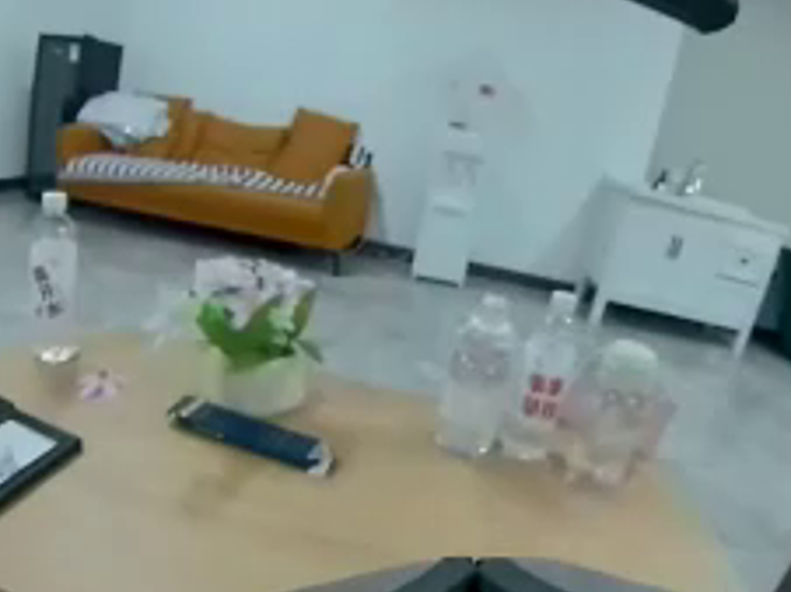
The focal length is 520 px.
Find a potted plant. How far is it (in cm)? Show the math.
Location: (250, 306)
Edge pixels: (207, 340), (305, 330)
Apparent size = sqrt((305 - 207)^2 + (340 - 330)^2) = 99 px
Physical size: about 11.3 cm
Distance = focal length * physical size / apparent size = 520 * 11.3 / 99 = 59.4 cm
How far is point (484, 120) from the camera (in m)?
2.782
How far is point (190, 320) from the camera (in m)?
0.554
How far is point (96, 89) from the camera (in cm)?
271.2
